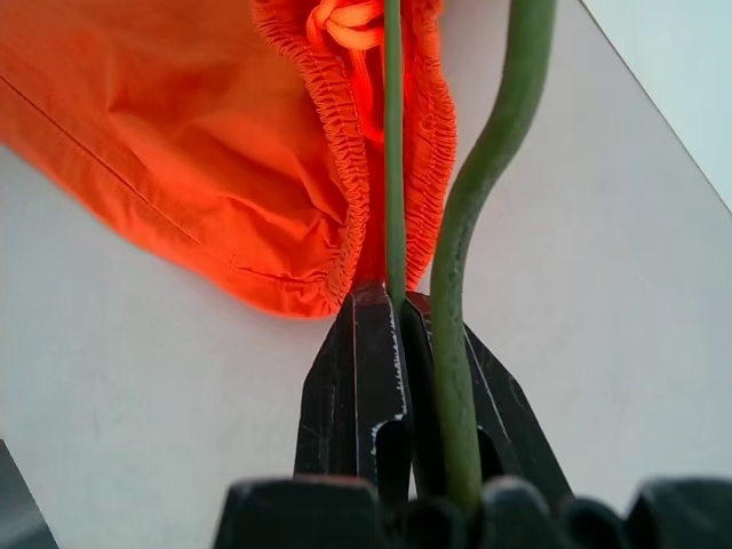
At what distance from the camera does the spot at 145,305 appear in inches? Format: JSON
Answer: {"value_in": 8.3}
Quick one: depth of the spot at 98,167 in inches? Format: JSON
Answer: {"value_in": 8.0}
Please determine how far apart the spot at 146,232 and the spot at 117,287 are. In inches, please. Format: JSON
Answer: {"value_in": 1.3}
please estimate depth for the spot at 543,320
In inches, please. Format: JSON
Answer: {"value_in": 10.0}
